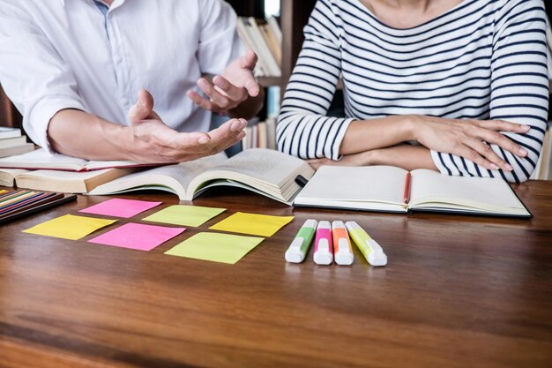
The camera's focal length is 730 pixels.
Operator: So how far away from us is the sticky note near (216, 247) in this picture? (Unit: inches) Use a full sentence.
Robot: Looking through the camera, the sticky note near (216, 247) is about 26.6 inches away.
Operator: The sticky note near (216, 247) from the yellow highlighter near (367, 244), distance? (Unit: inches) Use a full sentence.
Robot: Measured point to point, the sticky note near (216, 247) and the yellow highlighter near (367, 244) are 5.5 inches apart.
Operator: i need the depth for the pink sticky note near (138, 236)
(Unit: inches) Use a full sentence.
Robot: The depth of the pink sticky note near (138, 236) is 27.7 inches.
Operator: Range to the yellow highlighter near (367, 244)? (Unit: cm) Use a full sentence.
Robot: Seen from the camera, the yellow highlighter near (367, 244) lies at a depth of 65.3 centimetres.
